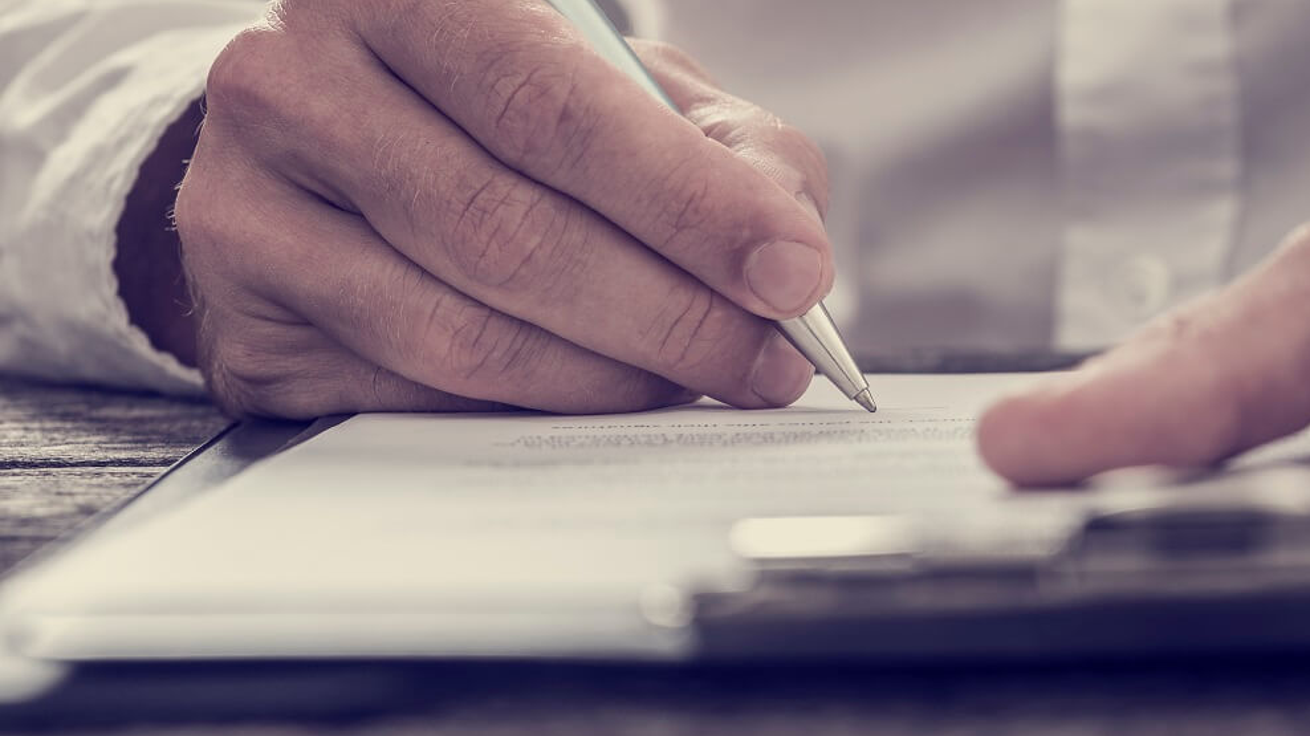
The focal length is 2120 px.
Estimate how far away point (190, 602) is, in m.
0.302
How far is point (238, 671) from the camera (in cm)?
29.5
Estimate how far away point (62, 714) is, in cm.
29.1
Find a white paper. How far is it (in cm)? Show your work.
Pixel: (505, 525)
Edge pixels: (0, 617), (1069, 500)
Size in the image = √((1069 − 0)² + (617 − 500)²) = 1075 px
Physical size ≈ 17.5 cm
Depth = focal length × physical size / size in the image = 2120 × 17.5 / 1075 = 34.5 cm
